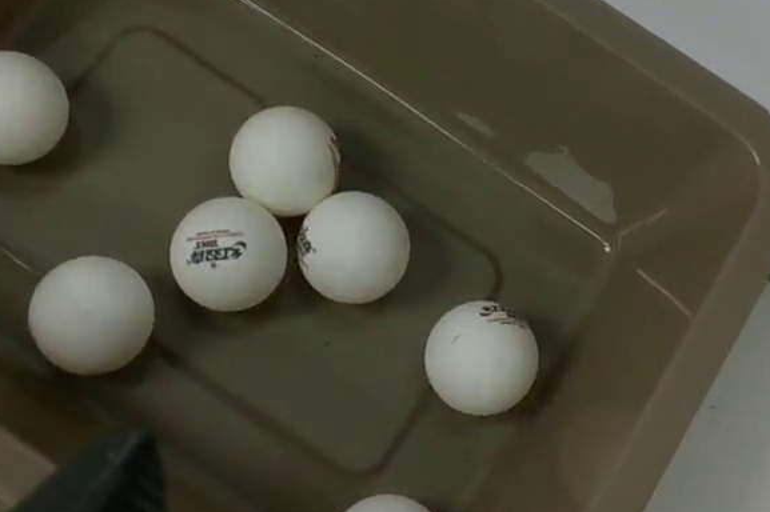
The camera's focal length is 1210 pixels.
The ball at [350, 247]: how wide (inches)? About 1.4 inches, judging by the image.
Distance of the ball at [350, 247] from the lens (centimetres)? 38.8 centimetres, roughly.
